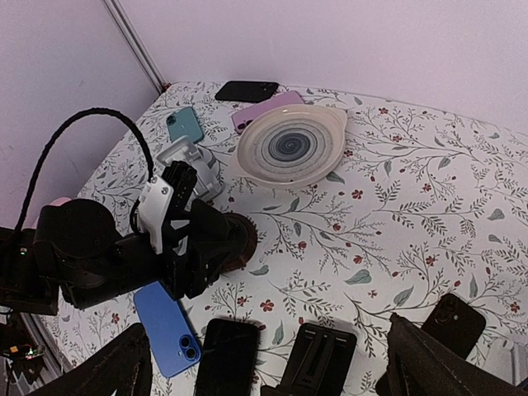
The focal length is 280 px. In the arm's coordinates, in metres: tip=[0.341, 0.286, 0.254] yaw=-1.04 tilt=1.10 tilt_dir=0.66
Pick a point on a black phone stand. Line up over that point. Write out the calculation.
Black phone stand: at (319, 360)
Going straight down, the gripper lands at: (320, 361)
Offset right in the image ≈ -0.001 m
Offset up in the image ≈ 0.001 m
Image right, in the arm's axes = (cos(yaw), sin(yaw)) = (cos(-1.04), sin(-1.04)) = (0.506, -0.862)
Image up, in the arm's axes = (-sin(yaw), cos(yaw)) = (0.862, 0.506)
Move = offset right × image right + offset up × image up = -0.001 × (0.506, -0.862) + 0.001 × (0.862, 0.506) = (0.000, 0.001) m
Target = tip + move = (0.341, 0.286) + (0.000, 0.001) = (0.341, 0.287) m
Length of the move = √(0.000² + 0.001²) = 0.001 m
Lined up before the move (within 0.02 m)? 0.001 < 0.02, so yes
